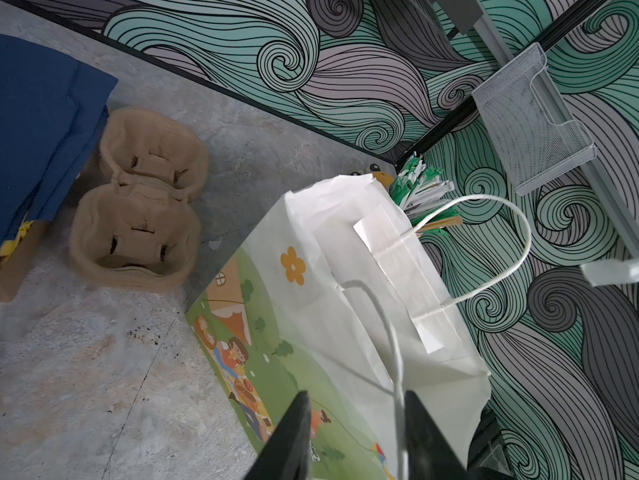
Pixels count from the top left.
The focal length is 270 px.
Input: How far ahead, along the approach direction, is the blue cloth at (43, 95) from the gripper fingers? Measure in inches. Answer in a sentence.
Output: The approach depth from the fingertips to the blue cloth at (43, 95) is about 9.9 inches.
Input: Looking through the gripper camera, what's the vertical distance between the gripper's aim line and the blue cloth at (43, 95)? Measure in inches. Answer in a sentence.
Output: Seen from the wrist camera, the blue cloth at (43, 95) sits off the gripper axis vertically, at 3.7 inches up.
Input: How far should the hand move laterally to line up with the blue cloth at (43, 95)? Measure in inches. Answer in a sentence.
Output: Relative to the jaws, the side-to-side position of the blue cloth at (43, 95) is 12.4 inches to the left.
